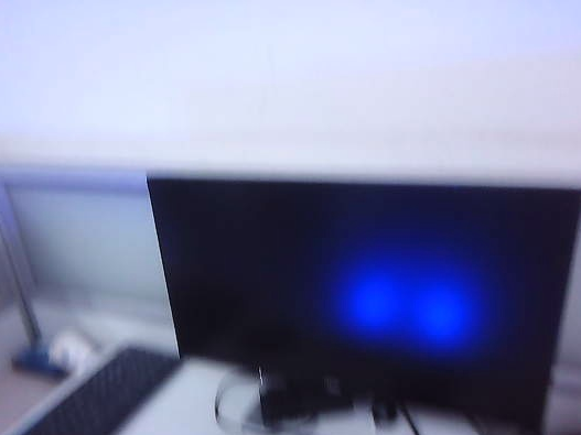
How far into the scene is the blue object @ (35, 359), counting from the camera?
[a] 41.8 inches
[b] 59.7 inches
a
